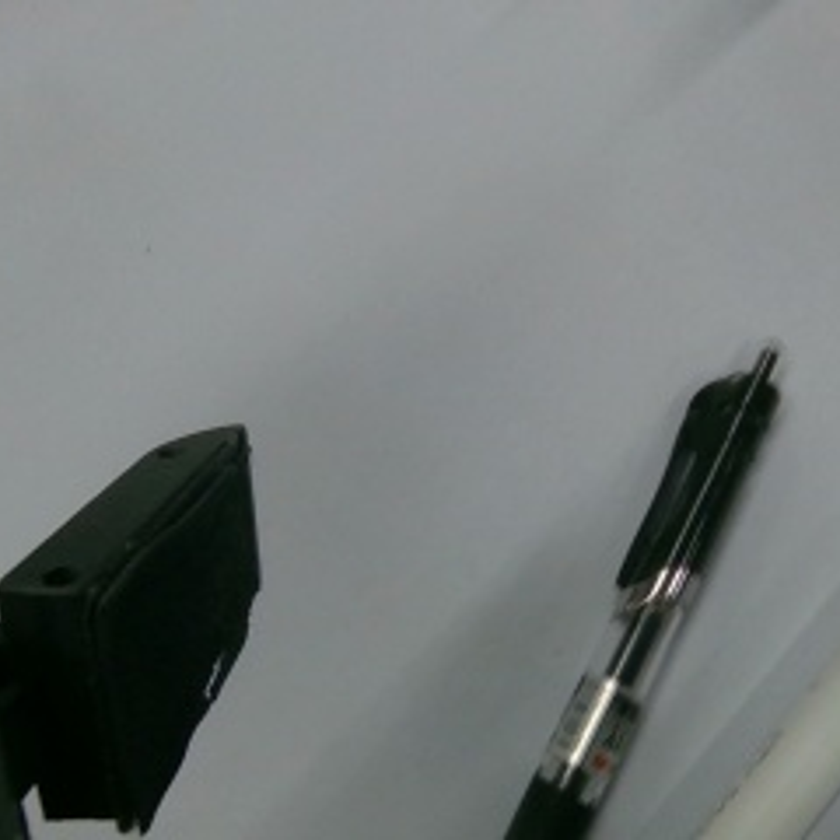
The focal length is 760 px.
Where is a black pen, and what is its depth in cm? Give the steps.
Position in the image: (663, 579)
Endpoints: (616, 583), (690, 614)
Size in pixels = √((690 - 616)² + (614 - 583)²) = 80 px
Actual size ≈ 1.5 cm
Distance = focal length × actual size / size in pixels = 760 × 1.5 / 80 = 14.2 cm
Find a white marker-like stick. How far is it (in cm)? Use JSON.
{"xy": [817, 743], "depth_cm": 13.0}
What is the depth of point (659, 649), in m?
0.139
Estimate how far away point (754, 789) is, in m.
0.130
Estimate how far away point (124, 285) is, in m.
0.214
